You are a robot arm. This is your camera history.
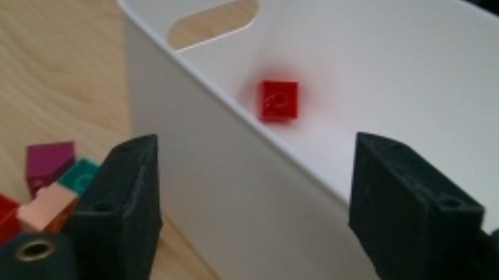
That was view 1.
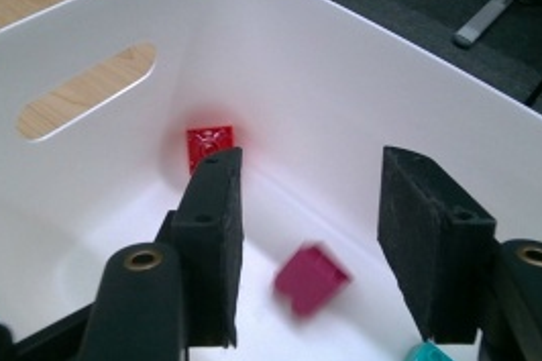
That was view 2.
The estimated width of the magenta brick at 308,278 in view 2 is 3.5 cm.
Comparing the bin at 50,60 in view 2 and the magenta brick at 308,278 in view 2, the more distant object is the magenta brick.
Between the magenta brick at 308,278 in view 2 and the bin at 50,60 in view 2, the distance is 17.8 cm.
